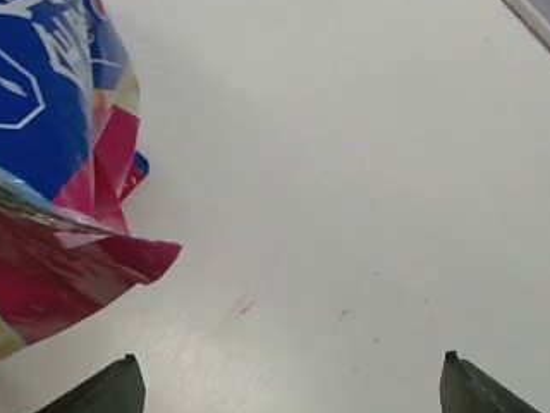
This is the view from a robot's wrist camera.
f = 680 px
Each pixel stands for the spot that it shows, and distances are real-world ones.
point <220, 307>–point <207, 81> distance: 14.1 cm.
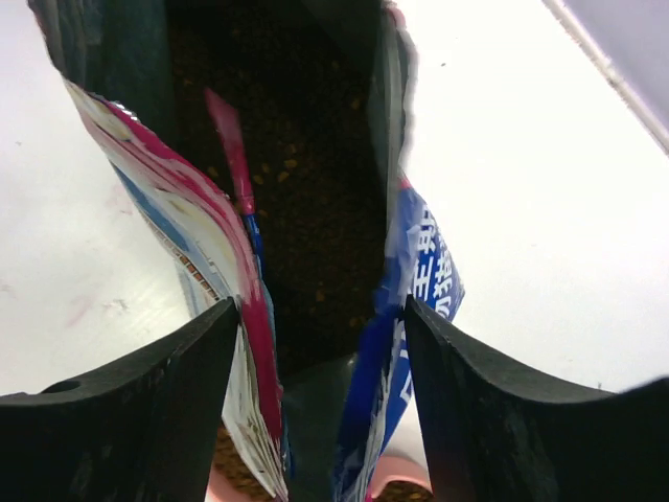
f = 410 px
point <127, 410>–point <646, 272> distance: 53.8 cm.
